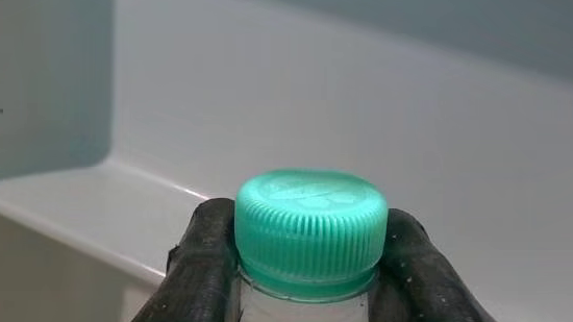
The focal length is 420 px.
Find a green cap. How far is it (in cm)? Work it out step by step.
Location: (309, 226)
Edges: (236, 231), (383, 239)
Size in pixels = √((383 - 236)² + (239 - 231)²) = 147 px
Real size ≈ 2.7 cm
Depth = focal length × real size / size in pixels = 420 × 2.7 / 147 = 7.7 cm
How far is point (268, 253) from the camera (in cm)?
7.4
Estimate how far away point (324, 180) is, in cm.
8.9
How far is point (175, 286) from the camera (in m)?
0.07
